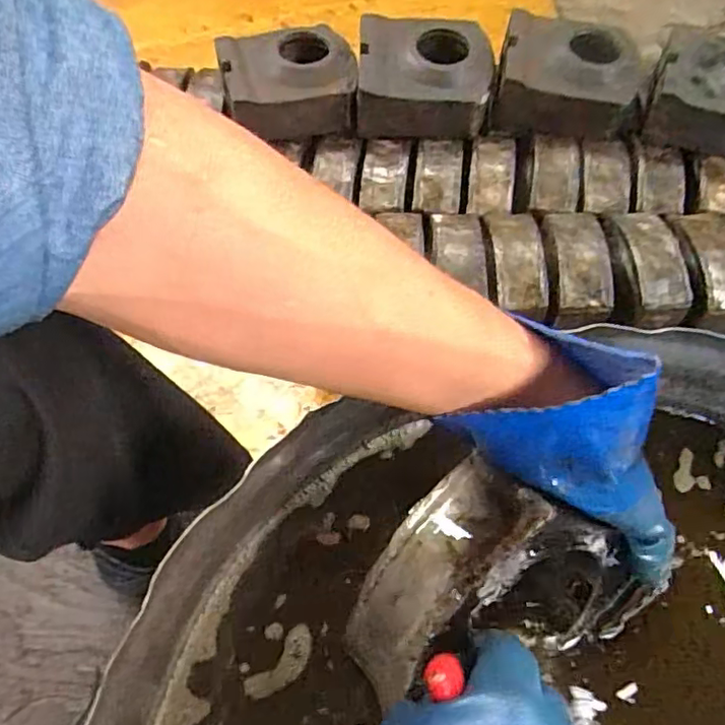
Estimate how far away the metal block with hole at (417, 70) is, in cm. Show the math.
Edges: (357, 75), (494, 75)
Real span ≈ 19.5 cm
Span in the image = 494 − 357 = 137 px
Focal length ≈ 600 px
Depth = focal length × real span ÷ span in the image = 600 × 19.5 ÷ 137 = 85.4 cm
